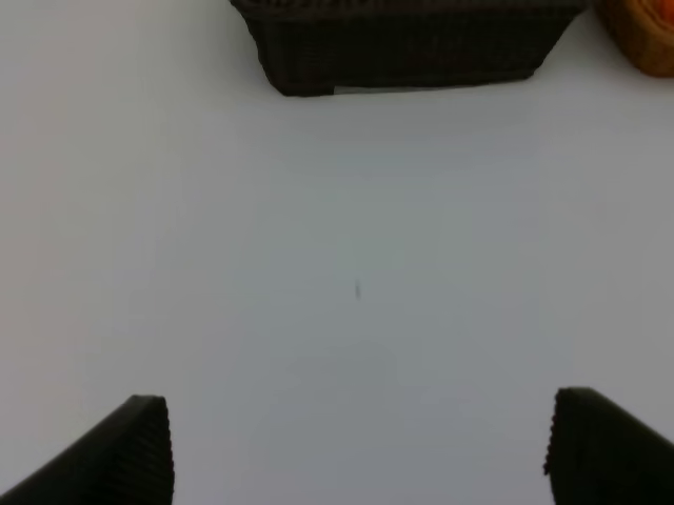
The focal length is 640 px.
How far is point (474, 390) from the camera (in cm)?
41.1
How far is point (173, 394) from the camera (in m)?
0.400
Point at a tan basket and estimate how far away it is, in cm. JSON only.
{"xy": [642, 37], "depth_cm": 57.7}
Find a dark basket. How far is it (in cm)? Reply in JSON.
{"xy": [405, 47], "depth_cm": 52.1}
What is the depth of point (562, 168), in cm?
52.8
